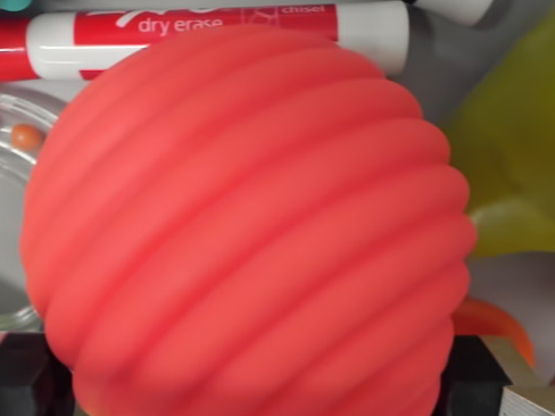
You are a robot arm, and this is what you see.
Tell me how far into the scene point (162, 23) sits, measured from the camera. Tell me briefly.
Roughly 13.7cm.
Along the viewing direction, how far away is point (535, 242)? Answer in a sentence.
It's 13.4cm away.
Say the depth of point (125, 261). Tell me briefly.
Estimated at 7.4cm.
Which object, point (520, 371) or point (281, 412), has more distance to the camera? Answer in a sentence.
I'd go with point (520, 371).
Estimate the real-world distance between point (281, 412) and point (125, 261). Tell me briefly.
Estimated: 2.8cm.
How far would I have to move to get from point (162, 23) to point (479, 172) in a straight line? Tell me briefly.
Best guess: 8.2cm.
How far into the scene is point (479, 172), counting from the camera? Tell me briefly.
Around 13.3cm.
